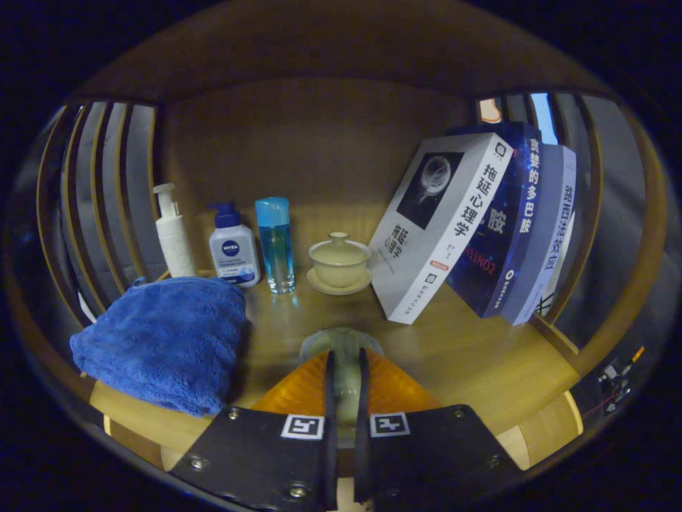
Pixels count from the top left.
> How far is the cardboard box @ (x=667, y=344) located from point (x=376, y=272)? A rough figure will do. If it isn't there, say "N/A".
N/A
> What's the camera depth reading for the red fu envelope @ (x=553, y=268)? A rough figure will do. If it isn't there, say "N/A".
N/A
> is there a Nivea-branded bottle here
yes
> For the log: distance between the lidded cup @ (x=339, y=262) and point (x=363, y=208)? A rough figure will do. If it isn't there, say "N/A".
5 inches
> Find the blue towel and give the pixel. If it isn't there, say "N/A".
(x=166, y=341)
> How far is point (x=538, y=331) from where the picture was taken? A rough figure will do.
8 inches
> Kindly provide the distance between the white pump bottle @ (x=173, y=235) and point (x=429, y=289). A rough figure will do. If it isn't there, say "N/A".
13 inches
